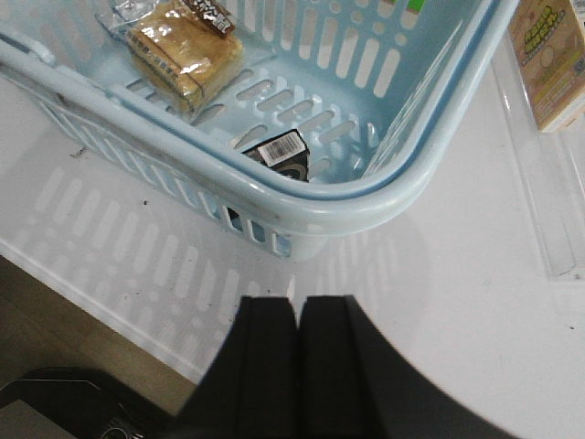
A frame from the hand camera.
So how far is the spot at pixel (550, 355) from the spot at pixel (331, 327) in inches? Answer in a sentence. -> In the real scene, the spot at pixel (550, 355) and the spot at pixel (331, 327) are separated by 12.9 inches, point to point.
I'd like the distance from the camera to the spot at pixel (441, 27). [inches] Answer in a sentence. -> The spot at pixel (441, 27) is at a depth of 12.2 inches.
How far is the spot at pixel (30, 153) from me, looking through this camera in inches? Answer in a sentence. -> The spot at pixel (30, 153) lies at roughly 15.3 inches from the camera.
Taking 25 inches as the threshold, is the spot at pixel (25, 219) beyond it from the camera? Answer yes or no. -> no
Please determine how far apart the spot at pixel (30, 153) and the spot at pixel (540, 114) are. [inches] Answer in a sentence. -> The direct distance between the spot at pixel (30, 153) and the spot at pixel (540, 114) works out to 18.0 inches.
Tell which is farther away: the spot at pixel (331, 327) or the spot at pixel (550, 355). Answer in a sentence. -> Comparing how far the spot at pixel (331, 327) and the spot at pixel (550, 355) are from the camera, the farther is the spot at pixel (550, 355).
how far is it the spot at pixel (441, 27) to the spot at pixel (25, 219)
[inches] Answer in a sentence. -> Taking depth into account, the spot at pixel (441, 27) and the spot at pixel (25, 219) are 13.7 inches apart.
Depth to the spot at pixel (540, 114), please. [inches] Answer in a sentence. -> The distance between the lens and the spot at pixel (540, 114) is 16.6 inches.
